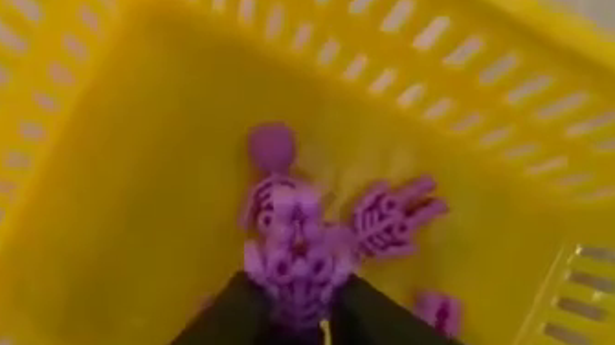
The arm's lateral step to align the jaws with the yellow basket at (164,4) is 3.1 centimeters to the left.
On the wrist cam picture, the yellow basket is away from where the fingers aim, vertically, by 5.1 centimeters up.
